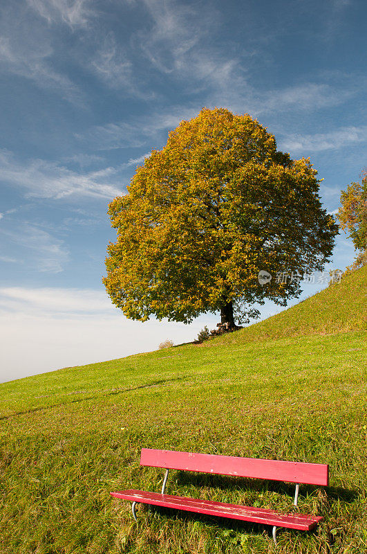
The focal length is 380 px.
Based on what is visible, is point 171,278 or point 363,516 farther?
point 171,278

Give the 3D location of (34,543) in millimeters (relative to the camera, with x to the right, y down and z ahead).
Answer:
(-2171, 3893, 5598)

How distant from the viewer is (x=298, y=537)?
4.72 metres

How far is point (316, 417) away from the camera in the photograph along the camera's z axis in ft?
23.0

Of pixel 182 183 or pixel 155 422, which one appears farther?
pixel 182 183

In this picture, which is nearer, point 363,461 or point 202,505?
point 202,505

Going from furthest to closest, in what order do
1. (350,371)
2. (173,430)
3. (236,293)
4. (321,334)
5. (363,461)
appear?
(236,293) > (321,334) > (350,371) > (173,430) > (363,461)

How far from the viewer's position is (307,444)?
20.5 feet

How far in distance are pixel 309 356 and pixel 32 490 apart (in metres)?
10.7

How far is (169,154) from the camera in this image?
1057 inches

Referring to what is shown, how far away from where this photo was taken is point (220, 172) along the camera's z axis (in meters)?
24.9

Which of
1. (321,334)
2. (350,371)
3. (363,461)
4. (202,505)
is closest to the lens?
(202,505)

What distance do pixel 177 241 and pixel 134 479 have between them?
19.0 metres

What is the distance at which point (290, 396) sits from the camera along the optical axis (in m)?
8.91

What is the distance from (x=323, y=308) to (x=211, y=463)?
18658mm

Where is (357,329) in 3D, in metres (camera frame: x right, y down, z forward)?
(8.50, 2.55, 18.70)

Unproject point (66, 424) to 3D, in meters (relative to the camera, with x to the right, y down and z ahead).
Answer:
(-2.79, 3.52, 9.15)

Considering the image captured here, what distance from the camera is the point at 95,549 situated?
5.29 metres

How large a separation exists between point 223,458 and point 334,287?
22101 mm

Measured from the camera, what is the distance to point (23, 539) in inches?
224

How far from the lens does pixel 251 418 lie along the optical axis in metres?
7.43

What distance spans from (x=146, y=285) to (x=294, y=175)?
12.5 m

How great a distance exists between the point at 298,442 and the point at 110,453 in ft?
11.0
